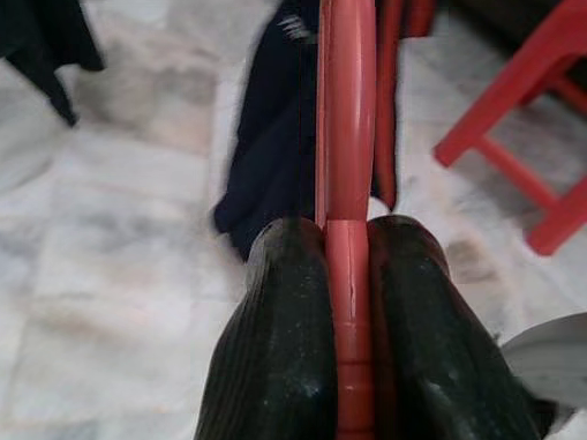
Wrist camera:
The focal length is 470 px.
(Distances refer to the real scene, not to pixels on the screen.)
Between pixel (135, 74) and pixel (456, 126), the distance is 71.0 centimeters.
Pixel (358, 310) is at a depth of 7.6 centimeters.
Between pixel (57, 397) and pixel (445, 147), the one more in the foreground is pixel (57, 397).
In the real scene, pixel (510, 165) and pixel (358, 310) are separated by 96.8 centimeters, point to point.
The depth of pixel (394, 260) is 7.3 centimeters.
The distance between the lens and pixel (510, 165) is 93.3 centimeters.
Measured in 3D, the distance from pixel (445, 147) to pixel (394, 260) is 100.9 centimeters.
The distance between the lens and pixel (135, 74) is 102.9 centimeters.
